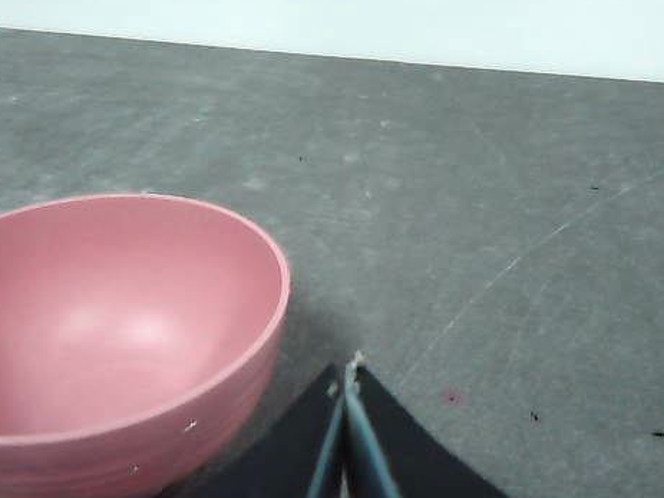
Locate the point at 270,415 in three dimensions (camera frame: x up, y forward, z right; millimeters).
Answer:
(-75, 290, -28)

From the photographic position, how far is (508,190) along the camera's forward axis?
48.0cm

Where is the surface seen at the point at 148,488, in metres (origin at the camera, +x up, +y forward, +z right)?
(-0.076, 0.207, -0.058)

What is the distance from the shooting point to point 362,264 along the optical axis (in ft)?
1.29

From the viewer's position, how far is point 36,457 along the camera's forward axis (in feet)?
0.59

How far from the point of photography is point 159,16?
2.573ft

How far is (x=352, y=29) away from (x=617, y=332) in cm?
52.3

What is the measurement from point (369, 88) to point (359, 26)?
0.12m

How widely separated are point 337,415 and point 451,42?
0.70m

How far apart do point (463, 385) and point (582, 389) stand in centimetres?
5.6

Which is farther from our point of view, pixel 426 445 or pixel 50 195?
pixel 50 195

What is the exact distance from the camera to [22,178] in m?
0.48

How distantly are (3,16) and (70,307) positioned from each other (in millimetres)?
674

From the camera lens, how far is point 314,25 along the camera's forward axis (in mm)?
756

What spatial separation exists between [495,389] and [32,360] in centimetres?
21.1

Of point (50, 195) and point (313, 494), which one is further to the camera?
point (50, 195)

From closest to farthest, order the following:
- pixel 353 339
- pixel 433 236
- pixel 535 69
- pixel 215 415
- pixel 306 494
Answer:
pixel 306 494
pixel 215 415
pixel 353 339
pixel 433 236
pixel 535 69

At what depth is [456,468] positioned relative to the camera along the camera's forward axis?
88 mm

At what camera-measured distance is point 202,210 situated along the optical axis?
29.9 cm

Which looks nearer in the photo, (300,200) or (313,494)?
(313,494)

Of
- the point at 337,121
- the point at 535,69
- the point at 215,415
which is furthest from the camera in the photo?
the point at 535,69

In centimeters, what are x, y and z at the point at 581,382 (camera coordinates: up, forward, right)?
(-6.4, 30.9, 12.0)

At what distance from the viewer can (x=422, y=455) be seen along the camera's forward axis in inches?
3.59
